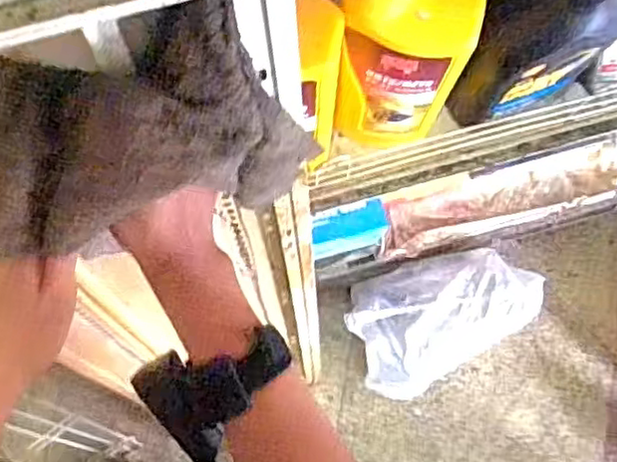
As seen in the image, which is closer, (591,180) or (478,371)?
(591,180)

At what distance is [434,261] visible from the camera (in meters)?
1.295

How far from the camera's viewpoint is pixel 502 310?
122.8 centimetres

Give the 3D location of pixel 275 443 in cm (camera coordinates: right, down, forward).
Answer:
(-2.0, 12.6, 39.7)

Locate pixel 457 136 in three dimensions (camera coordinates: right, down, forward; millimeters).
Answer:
(135, -87, 621)

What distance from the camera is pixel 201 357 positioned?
392 mm

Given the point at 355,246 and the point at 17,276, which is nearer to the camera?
the point at 17,276

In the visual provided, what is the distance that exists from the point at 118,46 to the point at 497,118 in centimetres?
38.2

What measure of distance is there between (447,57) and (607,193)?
3.258 feet

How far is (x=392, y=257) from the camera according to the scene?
126.5 centimetres

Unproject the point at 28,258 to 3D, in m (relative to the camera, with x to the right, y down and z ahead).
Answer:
(-0.153, 0.015, 0.355)

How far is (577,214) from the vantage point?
133.5cm

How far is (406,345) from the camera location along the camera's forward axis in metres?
1.201

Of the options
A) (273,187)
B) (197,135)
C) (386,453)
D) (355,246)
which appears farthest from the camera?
(386,453)

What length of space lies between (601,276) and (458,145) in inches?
40.14

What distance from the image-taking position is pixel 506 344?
58.89 inches

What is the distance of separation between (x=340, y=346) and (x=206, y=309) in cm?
106.1

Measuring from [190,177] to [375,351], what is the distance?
955 mm

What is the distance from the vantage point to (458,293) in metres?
1.193

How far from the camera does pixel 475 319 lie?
3.986 ft

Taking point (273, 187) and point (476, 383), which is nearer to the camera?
point (273, 187)

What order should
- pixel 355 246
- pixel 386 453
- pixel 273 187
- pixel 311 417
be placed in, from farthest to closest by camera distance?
pixel 386 453
pixel 355 246
pixel 273 187
pixel 311 417

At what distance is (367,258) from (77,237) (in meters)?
0.947
